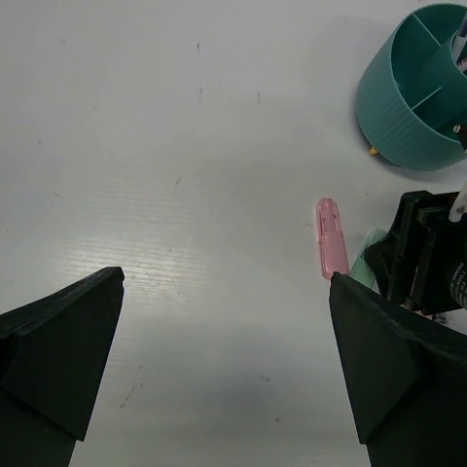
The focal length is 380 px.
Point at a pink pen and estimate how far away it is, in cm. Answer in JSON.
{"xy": [333, 252], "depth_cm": 38.8}
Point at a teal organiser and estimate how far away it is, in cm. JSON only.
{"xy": [415, 94], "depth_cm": 37.5}
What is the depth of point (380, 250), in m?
0.36
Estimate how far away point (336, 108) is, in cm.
43.3
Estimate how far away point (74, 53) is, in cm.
39.6
